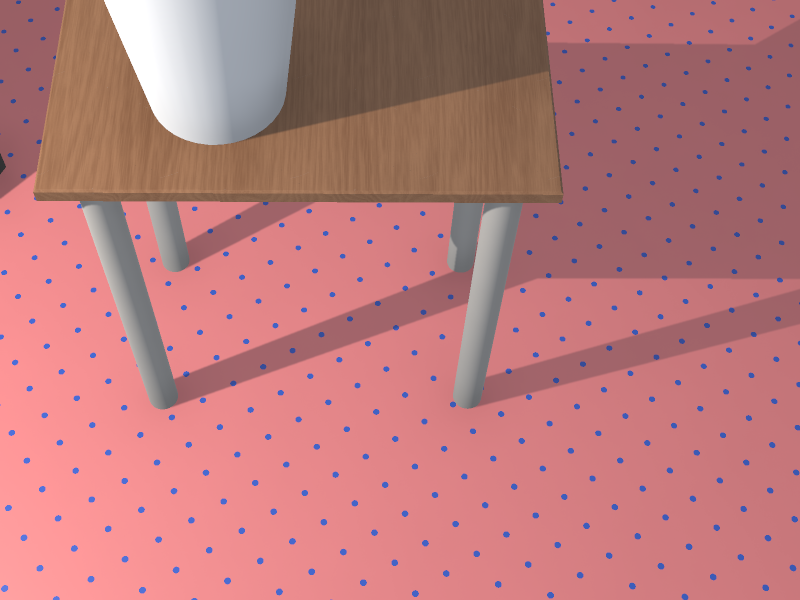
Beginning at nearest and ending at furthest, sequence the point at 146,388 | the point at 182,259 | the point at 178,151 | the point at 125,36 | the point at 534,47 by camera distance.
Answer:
the point at 125,36, the point at 178,151, the point at 534,47, the point at 146,388, the point at 182,259

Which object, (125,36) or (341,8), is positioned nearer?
(125,36)

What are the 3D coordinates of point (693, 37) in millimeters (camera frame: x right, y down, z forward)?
(204, -182, 820)

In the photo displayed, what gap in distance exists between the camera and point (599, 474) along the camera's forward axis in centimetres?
65.4

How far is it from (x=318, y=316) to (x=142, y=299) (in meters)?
0.153

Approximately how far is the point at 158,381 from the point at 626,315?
0.277m

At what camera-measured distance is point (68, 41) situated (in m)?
0.516

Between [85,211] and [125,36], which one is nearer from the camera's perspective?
[125,36]

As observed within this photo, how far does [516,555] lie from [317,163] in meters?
0.258

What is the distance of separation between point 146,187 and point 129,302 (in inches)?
3.87

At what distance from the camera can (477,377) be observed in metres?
0.638

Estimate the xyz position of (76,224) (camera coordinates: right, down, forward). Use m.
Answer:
(-0.199, -0.046, 0.726)

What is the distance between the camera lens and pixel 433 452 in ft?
2.157

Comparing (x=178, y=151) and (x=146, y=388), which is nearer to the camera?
(x=178, y=151)

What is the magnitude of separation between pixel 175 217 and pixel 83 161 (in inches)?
7.21

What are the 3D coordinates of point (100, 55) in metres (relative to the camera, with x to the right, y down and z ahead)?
(-0.130, -0.106, 0.513)

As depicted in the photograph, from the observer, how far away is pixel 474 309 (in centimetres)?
57.8

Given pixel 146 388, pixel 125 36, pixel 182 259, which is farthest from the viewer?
pixel 182 259

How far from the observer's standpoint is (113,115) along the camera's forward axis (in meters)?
0.497

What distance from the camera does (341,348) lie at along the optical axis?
2.258ft

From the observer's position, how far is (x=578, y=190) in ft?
2.463

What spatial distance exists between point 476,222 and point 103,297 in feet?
0.739

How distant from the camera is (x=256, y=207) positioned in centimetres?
73.6
